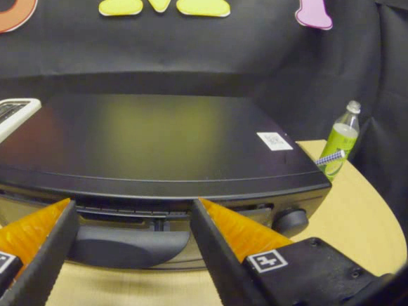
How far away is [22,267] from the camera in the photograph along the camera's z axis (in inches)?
2.30

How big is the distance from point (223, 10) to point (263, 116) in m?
0.42

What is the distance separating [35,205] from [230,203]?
15.3cm

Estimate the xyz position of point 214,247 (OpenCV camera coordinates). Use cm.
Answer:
(0.9, 5.7, 11.0)

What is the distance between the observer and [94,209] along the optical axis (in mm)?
147

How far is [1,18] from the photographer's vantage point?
310 millimetres

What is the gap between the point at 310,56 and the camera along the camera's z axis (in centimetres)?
62.7

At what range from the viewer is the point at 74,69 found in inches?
18.29

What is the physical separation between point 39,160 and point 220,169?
0.520 feet

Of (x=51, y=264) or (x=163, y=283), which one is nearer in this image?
(x=51, y=264)

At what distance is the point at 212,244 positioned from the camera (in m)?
0.11

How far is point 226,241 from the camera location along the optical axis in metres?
0.11

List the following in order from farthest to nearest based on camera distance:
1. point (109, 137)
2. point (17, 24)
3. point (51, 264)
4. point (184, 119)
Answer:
point (17, 24), point (184, 119), point (109, 137), point (51, 264)

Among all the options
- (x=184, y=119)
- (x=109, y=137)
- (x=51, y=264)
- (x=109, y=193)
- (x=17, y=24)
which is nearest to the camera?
(x=51, y=264)

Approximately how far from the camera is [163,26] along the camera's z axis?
1.583 feet

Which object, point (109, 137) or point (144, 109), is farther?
point (144, 109)

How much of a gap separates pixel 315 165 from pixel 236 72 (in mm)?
461

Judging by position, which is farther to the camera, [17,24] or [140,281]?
[17,24]

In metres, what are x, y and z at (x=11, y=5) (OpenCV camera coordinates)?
(-0.492, -0.452, 0.302)

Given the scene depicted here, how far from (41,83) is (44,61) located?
0.244 ft

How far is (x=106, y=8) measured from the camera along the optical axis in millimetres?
414

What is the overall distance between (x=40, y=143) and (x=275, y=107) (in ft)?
2.17

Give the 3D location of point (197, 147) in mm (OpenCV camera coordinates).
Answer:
(-6, -7, 219)
